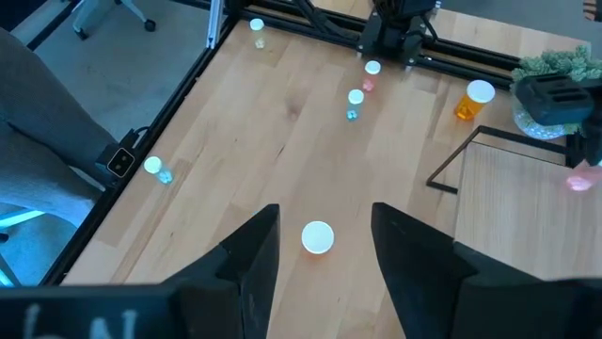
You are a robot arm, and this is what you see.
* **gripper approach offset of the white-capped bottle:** 11 in
